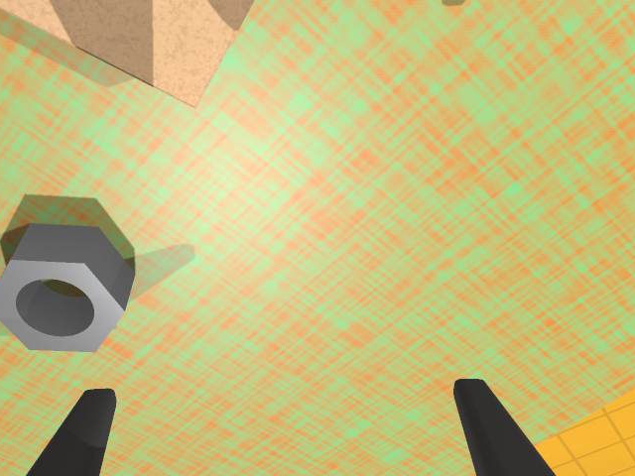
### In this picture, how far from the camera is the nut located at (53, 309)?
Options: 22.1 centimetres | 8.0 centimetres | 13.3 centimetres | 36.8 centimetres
22.1 centimetres

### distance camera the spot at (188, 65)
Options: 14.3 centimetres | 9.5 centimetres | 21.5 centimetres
14.3 centimetres

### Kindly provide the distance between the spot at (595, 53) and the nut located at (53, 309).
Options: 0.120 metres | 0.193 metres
0.193 metres

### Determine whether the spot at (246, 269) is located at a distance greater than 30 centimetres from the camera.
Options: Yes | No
No

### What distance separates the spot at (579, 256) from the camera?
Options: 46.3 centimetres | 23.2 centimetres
23.2 centimetres

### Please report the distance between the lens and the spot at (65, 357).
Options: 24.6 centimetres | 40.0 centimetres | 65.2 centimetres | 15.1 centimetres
24.6 centimetres

